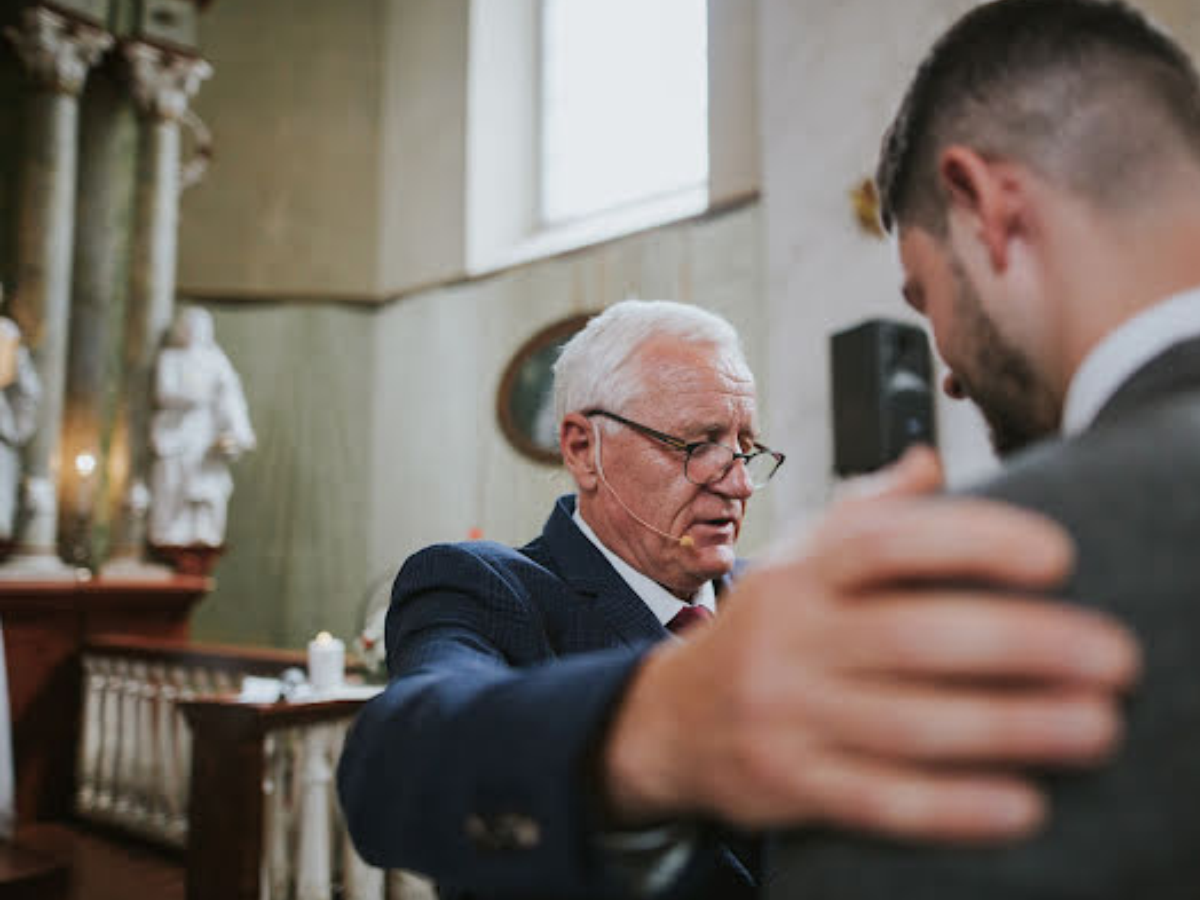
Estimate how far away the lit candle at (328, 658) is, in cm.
343.6
